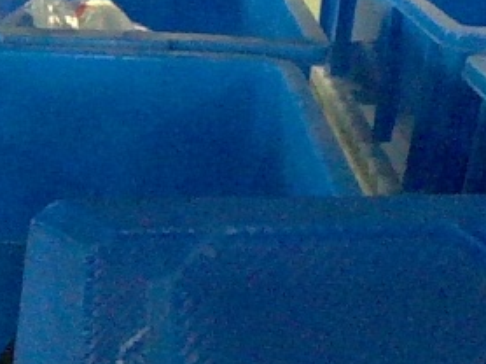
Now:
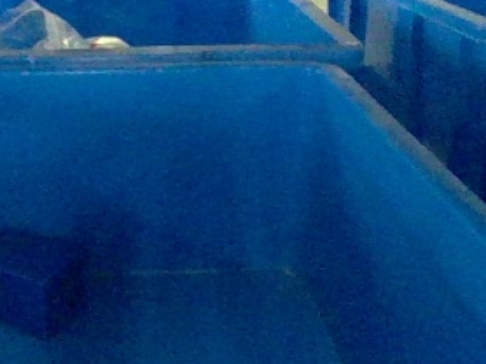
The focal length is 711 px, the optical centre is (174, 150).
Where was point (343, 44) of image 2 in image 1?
[308, 40]
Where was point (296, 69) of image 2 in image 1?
[257, 65]
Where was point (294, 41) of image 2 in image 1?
[275, 23]
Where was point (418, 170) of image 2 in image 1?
[336, 195]
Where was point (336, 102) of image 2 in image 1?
[288, 105]
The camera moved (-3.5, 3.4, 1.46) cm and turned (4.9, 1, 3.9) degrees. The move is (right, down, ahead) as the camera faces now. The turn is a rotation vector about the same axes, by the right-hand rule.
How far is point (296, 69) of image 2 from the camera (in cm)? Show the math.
Match in image 1: (257, 65)
Lens distortion: small
Without the rotation = (257, 65) rotated by (-4.9, -1, -3.9) degrees = (240, 121)
Shift in x = 240 − 296 = -56 px
Pixels from centre = 240 − 174 = 66 px
Depth = (focal length × move right − pixels from centre × move ahead) ÷ shift = (711 × (-3.5) − 66 × 1.46) ÷ (-56) = (-2488.5 − 96.36) ÷ (-56) = -2584.86 ÷ (-56) = 46.2 cm
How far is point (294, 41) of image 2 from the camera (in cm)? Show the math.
Match in image 1: (275, 23)
Lens distortion: small
Without the rotation = (275, 23) rotated by (-4.9, -1, -3.9) degrees = (255, 79)
Shift in x = 255 − 294 = -39 px
Pixels from centre = 255 − 174 = 81 px
Depth = (focal length × move right − pixels from centre × move ahead) ÷ shift = (711 × (-3.5) − 81 × 1.46) ÷ (-39) = (-2488.5 − 118.26) ÷ (-39) = -2606.76 ÷ (-39) = 66.8 cm
